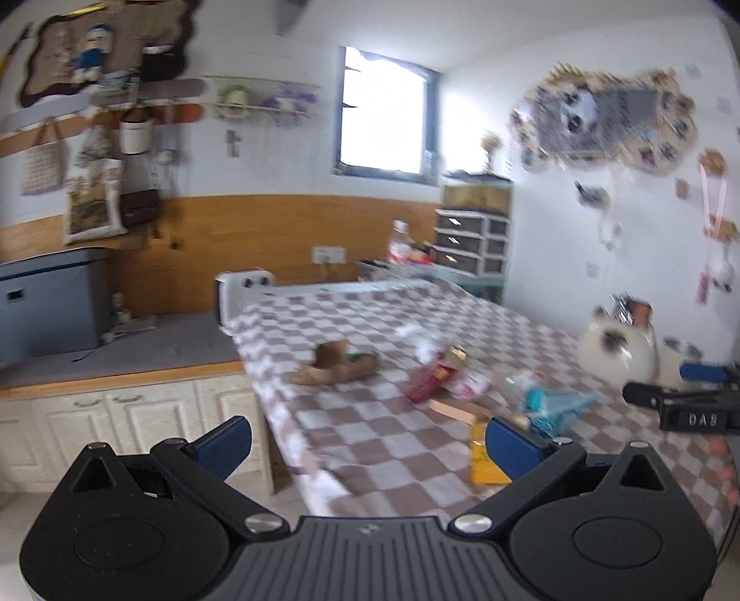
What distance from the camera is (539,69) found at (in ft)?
4.17

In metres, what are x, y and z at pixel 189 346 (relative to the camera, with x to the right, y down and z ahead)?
(-0.639, 0.152, 1.138)

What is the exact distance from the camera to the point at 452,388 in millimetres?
452

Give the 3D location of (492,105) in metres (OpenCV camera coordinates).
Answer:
(0.628, -1.027, 1.572)

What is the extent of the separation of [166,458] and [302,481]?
0.27m

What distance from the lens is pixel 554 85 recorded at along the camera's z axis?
120.6 centimetres

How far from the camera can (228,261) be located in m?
1.56

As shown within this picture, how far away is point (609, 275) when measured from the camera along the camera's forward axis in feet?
3.70

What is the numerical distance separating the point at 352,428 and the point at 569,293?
1.27 meters

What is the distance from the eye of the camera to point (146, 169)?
1.28m

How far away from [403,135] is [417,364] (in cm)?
176.0

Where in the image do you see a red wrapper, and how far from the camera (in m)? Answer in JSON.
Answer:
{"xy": [430, 378], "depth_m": 0.424}

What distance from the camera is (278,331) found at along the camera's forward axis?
68.5 centimetres

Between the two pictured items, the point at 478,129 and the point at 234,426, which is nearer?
the point at 234,426

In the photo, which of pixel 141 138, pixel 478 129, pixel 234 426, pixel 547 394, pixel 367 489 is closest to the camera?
pixel 234 426

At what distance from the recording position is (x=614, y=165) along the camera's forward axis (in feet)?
3.43

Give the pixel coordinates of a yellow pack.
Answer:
(483, 456)

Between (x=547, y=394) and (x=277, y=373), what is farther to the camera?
(x=277, y=373)

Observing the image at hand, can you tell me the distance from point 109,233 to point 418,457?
4.985ft
